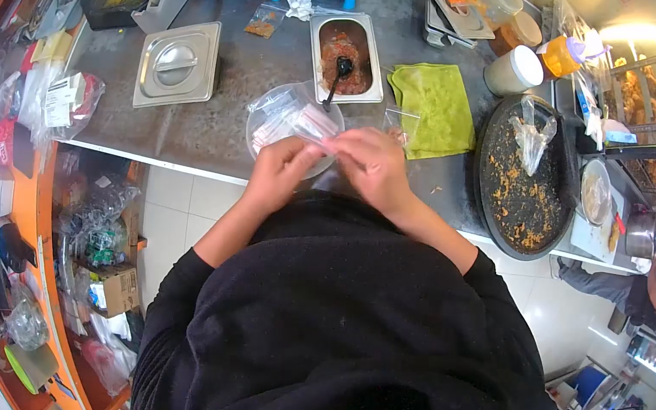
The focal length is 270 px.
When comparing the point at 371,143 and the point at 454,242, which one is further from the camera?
the point at 454,242

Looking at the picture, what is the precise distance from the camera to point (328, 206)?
1.219 feet

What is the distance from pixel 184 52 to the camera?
0.382 m

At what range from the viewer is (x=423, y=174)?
52.0cm

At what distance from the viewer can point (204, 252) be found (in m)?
0.326

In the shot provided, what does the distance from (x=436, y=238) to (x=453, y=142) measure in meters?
0.265

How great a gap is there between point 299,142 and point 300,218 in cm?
9.8

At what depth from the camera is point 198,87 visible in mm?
395

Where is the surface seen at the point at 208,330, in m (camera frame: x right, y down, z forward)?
(-0.097, 0.105, 0.187)

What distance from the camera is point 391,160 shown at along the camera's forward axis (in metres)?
0.310

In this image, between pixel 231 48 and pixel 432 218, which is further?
pixel 231 48

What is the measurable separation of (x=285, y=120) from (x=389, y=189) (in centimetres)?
26.5

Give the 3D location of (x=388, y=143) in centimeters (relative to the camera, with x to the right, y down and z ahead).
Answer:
(7.5, -7.5, 31.6)

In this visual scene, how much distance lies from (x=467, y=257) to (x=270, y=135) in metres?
0.392

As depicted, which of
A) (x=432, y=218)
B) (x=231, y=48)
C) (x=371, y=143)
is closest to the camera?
(x=371, y=143)

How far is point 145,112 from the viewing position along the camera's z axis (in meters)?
0.472

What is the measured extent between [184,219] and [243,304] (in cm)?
135.7

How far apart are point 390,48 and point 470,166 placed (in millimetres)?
308

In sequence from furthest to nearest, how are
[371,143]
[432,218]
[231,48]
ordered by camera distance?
[231,48]
[432,218]
[371,143]

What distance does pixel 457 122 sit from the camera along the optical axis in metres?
0.494

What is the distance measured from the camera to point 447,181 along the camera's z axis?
0.519 meters

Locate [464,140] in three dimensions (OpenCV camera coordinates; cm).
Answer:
(29.0, -13.4, 49.4)
